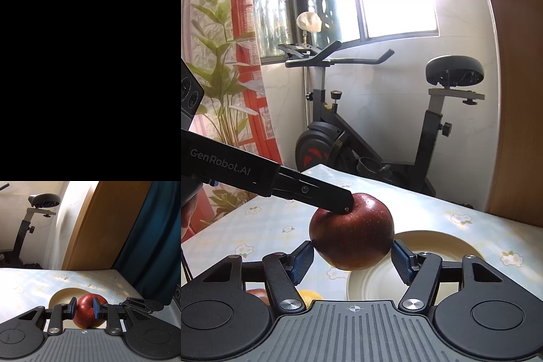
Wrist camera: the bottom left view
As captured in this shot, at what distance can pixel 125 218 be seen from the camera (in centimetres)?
53.1

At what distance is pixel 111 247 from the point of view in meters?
0.617

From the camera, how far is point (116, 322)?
0.232 ft

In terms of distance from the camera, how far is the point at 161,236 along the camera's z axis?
49.6cm

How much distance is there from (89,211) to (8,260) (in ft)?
2.112

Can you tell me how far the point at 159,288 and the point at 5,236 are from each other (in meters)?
1.282

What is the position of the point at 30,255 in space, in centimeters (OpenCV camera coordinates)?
(-61.1, -17.3, 94.5)

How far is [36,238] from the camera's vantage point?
0.889m

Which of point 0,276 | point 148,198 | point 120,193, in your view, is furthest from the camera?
point 148,198

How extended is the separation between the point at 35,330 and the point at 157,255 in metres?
0.666

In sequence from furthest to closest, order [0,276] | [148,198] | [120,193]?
1. [148,198]
2. [120,193]
3. [0,276]

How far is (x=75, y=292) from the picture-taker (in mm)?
354

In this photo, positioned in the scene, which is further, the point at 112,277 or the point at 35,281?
the point at 112,277

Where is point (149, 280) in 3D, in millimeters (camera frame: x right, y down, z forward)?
(372, 49, 588)

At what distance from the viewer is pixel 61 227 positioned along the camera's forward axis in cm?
65.9

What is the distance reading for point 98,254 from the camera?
0.597 m

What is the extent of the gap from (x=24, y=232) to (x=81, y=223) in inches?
17.10

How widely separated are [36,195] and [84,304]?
60.8cm

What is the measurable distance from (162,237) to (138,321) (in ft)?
2.040

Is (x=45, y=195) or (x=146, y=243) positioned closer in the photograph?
(x=45, y=195)

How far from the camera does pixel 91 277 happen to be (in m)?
0.525

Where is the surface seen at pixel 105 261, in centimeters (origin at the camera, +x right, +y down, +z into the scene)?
(9.2, -6.0, 66.8)

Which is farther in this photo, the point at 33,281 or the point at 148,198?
the point at 148,198
